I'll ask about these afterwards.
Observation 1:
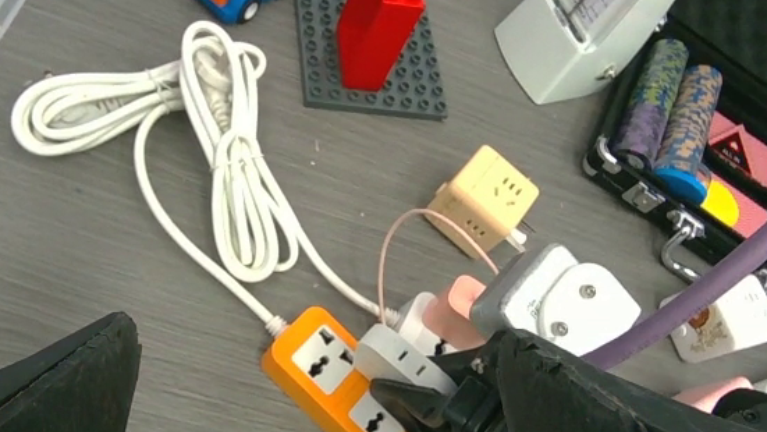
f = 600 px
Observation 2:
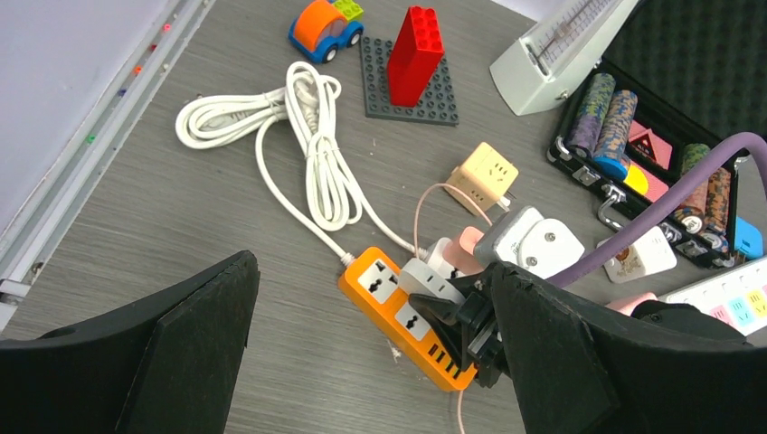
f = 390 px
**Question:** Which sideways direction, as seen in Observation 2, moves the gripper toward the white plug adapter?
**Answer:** Right

